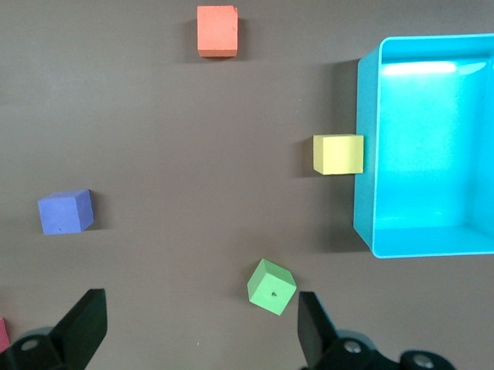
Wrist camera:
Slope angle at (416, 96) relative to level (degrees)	1
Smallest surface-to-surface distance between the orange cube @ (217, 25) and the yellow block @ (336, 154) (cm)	17.9
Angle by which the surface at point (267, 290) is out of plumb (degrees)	87
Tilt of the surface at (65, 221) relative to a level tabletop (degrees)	6
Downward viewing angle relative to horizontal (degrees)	78
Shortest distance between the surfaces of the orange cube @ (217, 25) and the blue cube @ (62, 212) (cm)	29.7
